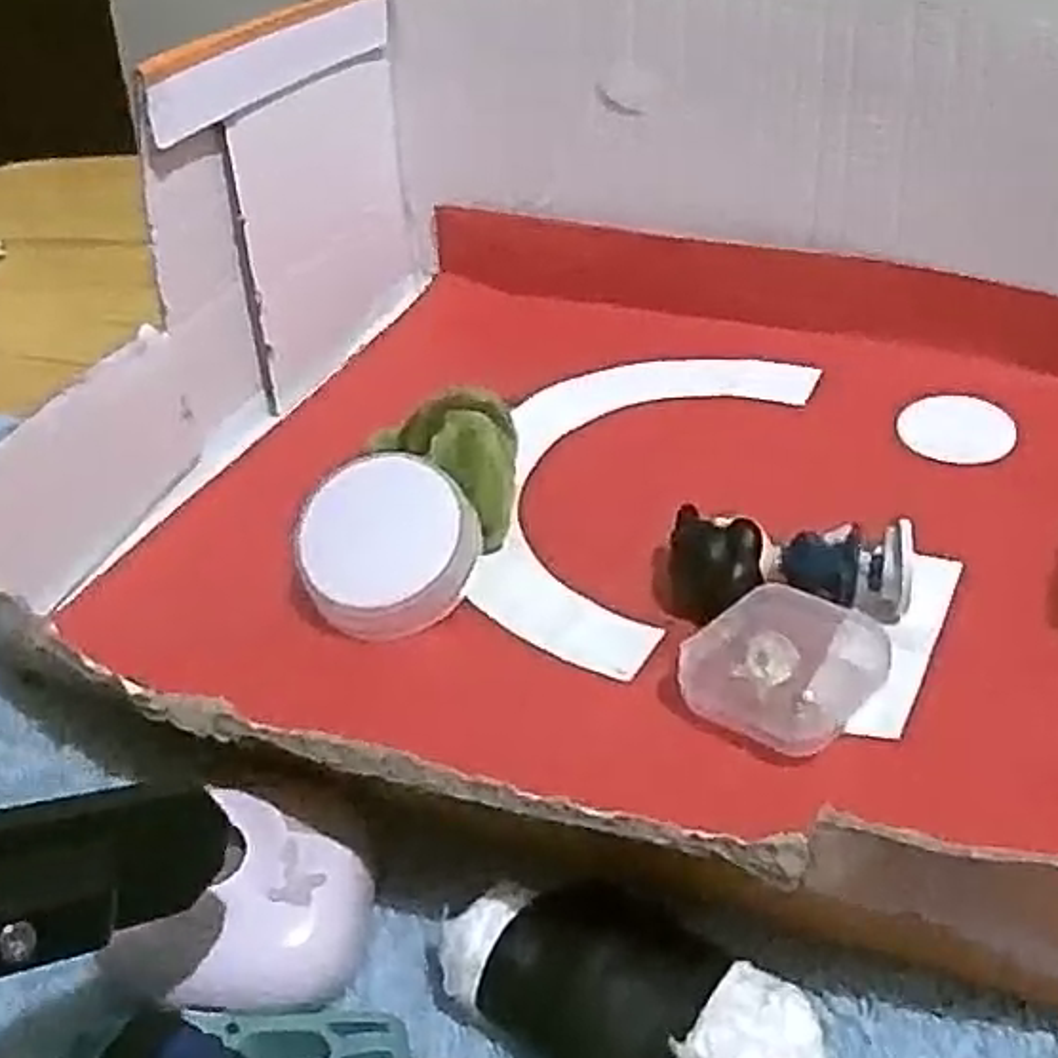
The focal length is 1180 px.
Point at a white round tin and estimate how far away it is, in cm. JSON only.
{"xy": [391, 545], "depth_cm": 23.9}
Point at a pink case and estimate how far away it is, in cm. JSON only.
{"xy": [286, 916], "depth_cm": 18.0}
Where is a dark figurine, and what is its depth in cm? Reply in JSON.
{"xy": [781, 564], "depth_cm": 25.4}
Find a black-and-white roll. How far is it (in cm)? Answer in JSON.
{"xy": [628, 1030], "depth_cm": 16.8}
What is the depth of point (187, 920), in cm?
17.7
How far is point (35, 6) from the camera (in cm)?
121.7
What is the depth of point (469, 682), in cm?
23.8
